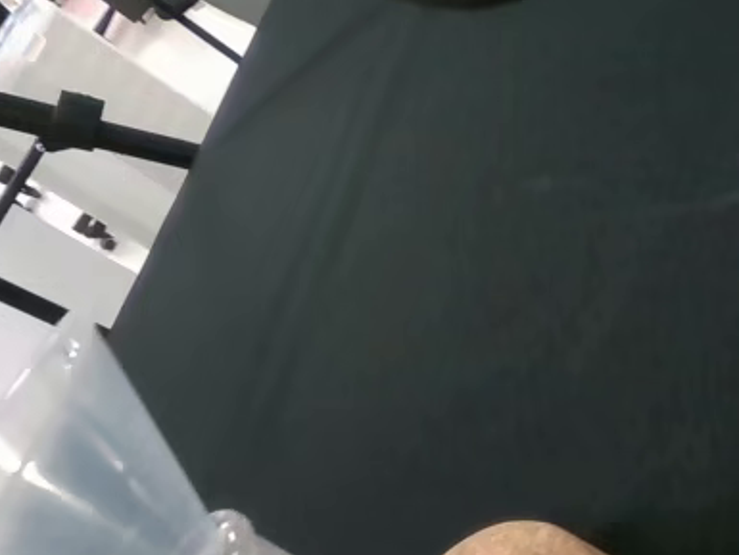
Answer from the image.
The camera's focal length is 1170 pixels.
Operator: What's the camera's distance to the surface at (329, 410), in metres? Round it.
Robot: 0.41 m
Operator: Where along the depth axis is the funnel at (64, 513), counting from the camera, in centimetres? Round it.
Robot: 17 cm
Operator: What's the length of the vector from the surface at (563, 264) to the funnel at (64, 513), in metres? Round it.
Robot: 0.20 m
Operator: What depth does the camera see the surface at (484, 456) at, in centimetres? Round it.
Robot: 32 cm
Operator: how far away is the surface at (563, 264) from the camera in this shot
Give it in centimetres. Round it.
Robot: 34 cm
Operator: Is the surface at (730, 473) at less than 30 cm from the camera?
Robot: yep
